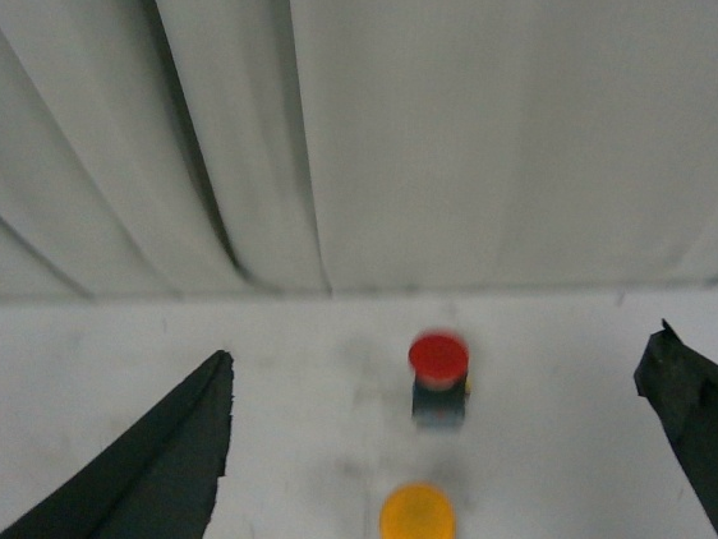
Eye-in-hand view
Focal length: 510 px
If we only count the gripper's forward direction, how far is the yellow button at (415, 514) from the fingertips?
Estimated 7.4cm.
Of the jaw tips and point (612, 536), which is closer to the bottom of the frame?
Point (612, 536) is closer to the bottom edge than the jaw tips.
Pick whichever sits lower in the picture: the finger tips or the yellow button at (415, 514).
In the picture, the yellow button at (415, 514) appears lower than the finger tips.
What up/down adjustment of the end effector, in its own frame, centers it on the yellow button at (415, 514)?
I'd say 17.6cm down.
